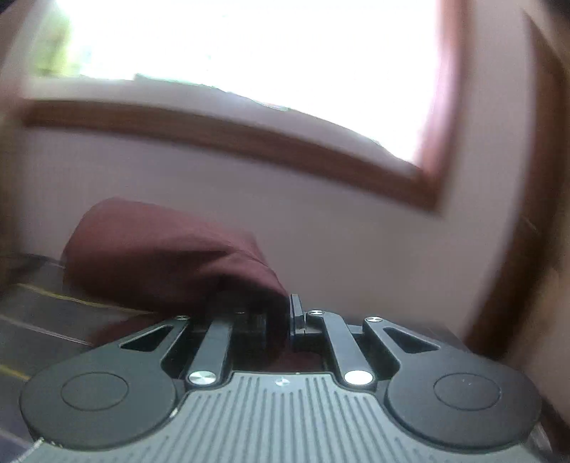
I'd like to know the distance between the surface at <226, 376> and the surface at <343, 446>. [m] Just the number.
0.038
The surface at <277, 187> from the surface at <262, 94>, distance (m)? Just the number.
0.233
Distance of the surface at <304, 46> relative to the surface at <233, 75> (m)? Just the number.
0.200
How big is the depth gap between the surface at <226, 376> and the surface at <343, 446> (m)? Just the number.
0.027
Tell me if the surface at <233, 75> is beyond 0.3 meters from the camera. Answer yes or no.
Yes
